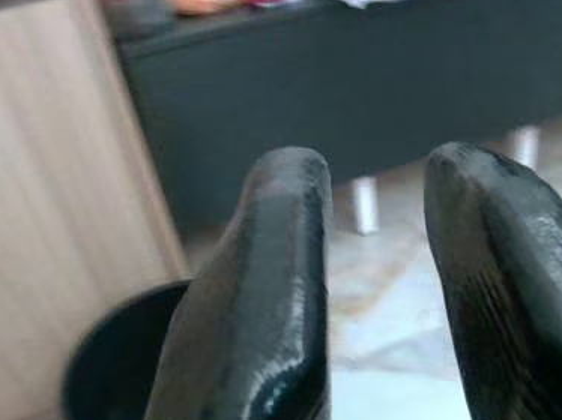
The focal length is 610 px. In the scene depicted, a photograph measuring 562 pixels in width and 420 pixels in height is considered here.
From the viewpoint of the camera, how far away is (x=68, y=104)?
727 millimetres

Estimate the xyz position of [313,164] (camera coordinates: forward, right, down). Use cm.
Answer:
(8.9, 0.5, -0.7)

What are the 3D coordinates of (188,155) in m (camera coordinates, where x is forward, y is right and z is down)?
(0.982, -0.148, -0.088)

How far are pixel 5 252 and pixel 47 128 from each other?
188mm

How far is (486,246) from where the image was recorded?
7.0 cm

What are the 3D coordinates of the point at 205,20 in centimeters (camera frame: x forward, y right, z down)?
(92.8, -11.5, -28.9)

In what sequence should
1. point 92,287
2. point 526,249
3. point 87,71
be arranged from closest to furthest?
1. point 526,249
2. point 87,71
3. point 92,287

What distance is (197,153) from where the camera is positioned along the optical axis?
38.75 inches

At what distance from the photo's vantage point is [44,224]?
802 millimetres

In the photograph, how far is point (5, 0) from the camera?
0.648 m

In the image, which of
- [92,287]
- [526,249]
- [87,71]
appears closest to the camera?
[526,249]

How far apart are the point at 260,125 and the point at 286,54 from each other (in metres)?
0.121

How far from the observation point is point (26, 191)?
769mm

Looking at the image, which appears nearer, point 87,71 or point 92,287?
point 87,71

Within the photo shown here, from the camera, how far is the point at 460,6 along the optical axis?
96.7 centimetres

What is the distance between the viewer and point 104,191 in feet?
2.634

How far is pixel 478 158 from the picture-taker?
84 millimetres

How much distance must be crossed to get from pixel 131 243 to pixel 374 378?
0.466 metres

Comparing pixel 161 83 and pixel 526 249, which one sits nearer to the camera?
pixel 526 249

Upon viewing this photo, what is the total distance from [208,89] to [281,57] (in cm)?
12.3

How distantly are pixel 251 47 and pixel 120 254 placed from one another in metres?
0.360

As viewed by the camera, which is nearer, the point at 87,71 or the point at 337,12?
the point at 87,71

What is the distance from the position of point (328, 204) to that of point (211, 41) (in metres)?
0.855
